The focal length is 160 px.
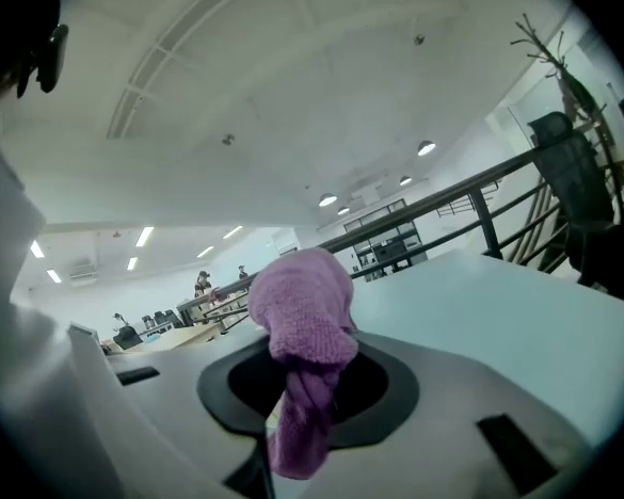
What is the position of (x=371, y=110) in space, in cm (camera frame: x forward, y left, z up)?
(249.9, -120.7, 277.5)

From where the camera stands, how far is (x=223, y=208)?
8.900 feet

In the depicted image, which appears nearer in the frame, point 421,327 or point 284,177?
point 421,327

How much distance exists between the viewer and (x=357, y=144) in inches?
134.60

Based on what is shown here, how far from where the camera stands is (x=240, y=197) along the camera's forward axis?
121.62 inches

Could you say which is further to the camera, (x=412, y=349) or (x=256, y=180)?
(x=256, y=180)

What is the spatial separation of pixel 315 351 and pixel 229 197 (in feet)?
11.133

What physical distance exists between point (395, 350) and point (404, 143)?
5.222 metres

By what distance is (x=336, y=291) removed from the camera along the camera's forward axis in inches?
3.95

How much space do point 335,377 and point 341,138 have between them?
4.027m

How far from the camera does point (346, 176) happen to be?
4.654 m

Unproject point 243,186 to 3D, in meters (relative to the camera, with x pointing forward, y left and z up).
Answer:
(3.159, 1.466, 1.364)

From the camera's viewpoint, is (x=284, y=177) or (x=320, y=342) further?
(x=284, y=177)

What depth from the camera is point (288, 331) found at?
0.234ft

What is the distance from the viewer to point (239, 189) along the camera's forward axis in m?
3.075

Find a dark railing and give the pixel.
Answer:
[490,227]

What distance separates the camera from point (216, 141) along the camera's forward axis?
2.198m

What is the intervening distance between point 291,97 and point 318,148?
4.534 feet
